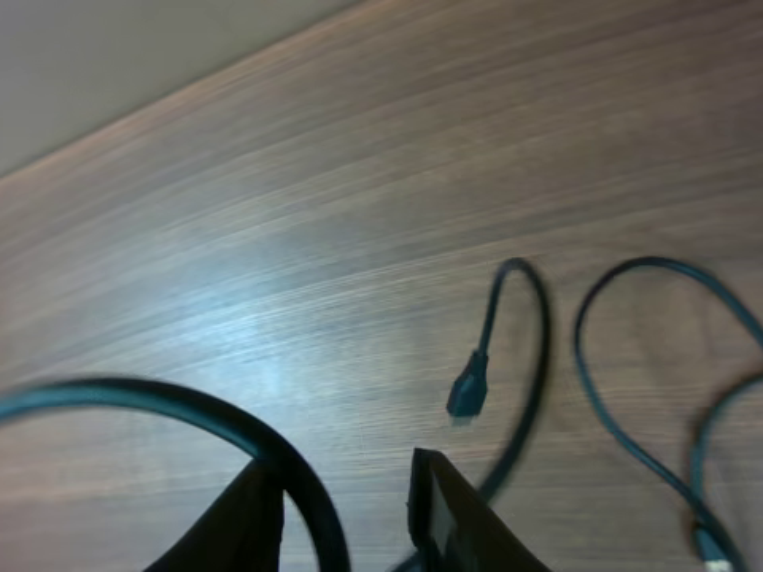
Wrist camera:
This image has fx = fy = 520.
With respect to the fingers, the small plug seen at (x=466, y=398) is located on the right.
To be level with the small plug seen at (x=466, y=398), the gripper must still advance 0.232 meters.
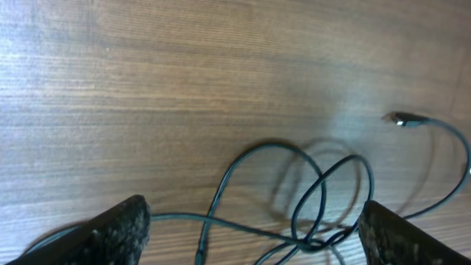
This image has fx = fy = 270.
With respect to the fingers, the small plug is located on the right.
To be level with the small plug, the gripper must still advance 0.229 meters.
